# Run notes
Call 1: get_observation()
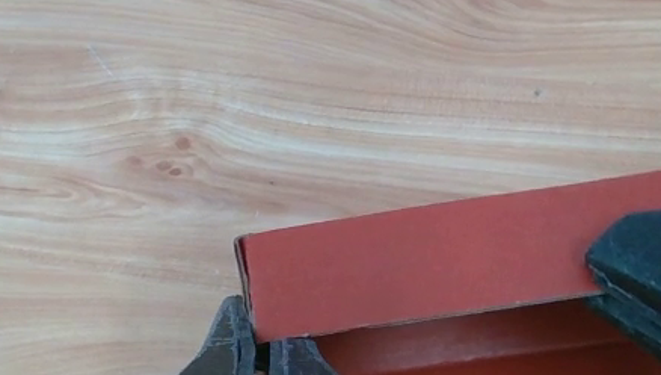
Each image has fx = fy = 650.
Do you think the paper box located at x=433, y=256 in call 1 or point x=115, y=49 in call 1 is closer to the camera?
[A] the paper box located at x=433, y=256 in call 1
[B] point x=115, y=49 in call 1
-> [A] the paper box located at x=433, y=256 in call 1
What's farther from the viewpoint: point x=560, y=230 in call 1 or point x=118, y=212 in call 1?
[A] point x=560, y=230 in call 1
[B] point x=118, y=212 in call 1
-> [B] point x=118, y=212 in call 1
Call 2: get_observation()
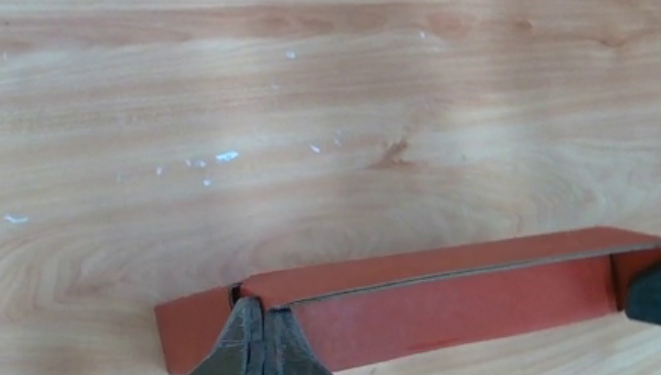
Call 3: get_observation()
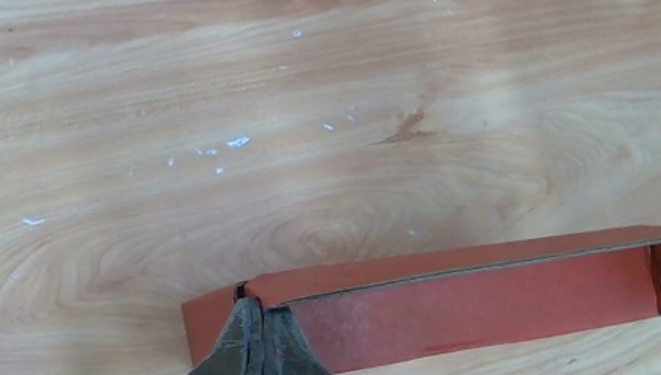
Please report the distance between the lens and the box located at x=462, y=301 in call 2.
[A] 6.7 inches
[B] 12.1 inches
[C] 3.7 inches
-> [A] 6.7 inches
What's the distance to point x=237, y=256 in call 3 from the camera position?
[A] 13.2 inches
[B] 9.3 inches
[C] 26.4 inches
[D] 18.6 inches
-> [B] 9.3 inches
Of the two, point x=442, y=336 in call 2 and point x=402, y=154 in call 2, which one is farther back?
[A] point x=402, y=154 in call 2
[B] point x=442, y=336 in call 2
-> [A] point x=402, y=154 in call 2
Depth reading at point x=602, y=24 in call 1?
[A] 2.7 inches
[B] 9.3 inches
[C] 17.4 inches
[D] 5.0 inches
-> [B] 9.3 inches
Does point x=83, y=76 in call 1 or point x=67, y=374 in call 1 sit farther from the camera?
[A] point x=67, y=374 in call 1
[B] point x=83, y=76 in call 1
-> [B] point x=83, y=76 in call 1
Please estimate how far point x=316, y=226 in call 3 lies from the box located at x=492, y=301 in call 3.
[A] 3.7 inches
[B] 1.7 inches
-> [A] 3.7 inches
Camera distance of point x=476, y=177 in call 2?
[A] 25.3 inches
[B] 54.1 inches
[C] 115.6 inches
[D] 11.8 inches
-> [D] 11.8 inches
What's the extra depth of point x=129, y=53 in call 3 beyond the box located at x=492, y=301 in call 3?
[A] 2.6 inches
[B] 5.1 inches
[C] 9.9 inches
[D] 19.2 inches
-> [A] 2.6 inches
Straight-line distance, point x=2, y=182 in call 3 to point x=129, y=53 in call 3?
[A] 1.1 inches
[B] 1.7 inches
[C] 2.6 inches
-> [C] 2.6 inches
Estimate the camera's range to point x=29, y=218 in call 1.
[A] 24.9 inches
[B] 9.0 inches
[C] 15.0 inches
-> [B] 9.0 inches
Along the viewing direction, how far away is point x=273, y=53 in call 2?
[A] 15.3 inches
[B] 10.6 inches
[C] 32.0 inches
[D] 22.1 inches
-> [B] 10.6 inches
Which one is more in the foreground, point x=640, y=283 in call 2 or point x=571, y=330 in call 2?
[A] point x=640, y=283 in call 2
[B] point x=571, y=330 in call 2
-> [A] point x=640, y=283 in call 2
